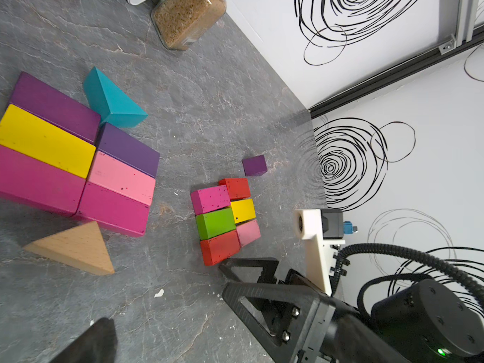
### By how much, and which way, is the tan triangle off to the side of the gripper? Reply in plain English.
103 mm left, roughly.

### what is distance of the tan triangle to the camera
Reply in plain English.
That's 164 mm.

